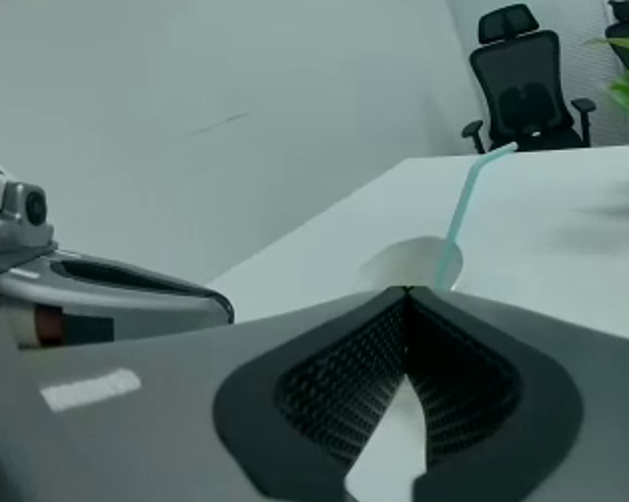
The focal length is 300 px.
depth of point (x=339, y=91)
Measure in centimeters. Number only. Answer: 161.8
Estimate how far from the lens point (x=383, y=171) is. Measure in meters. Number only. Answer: 1.869
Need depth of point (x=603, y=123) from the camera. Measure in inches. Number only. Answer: 46.6
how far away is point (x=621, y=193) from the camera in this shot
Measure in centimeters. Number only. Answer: 25.0
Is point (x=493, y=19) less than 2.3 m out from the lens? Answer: Yes
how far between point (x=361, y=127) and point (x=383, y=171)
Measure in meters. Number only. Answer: 0.325
